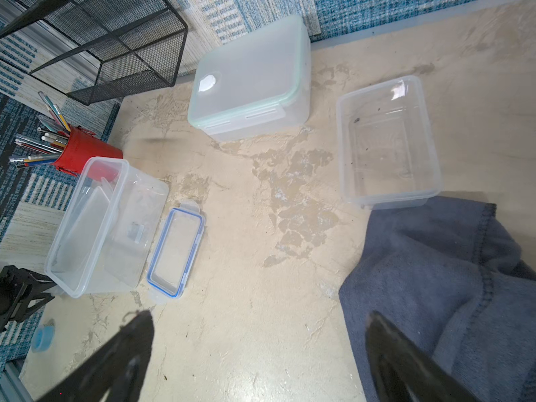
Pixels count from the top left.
**Question:** How far past the fingertips, in the pointing direction, is the cloth near (446,278)?
**Answer:** 2.5 inches

**Question:** What left-right shift would put the TCP in line with the cloth near (446,278)?
**Answer:** right: 5.4 inches

